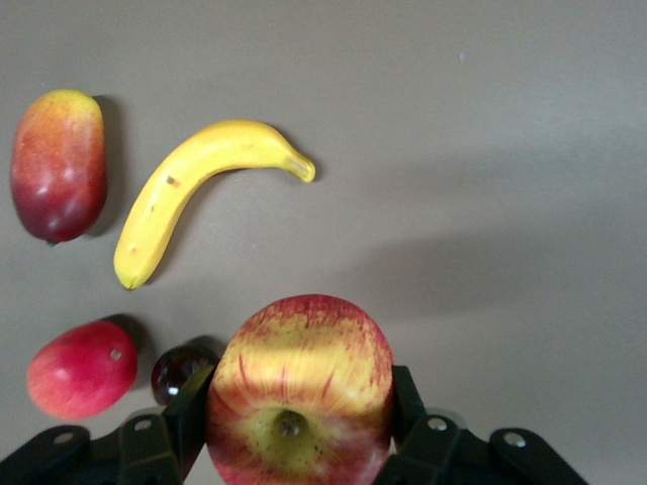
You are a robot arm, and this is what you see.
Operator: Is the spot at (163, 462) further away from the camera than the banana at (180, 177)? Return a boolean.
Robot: False
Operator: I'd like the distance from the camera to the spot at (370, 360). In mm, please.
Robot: Roughly 130 mm from the viewpoint.
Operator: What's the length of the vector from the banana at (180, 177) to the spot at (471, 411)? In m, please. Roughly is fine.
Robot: Just about 0.32 m.
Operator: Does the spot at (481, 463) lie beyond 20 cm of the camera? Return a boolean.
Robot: False
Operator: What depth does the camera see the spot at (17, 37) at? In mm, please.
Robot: 328 mm or so.
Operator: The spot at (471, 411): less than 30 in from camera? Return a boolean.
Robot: True
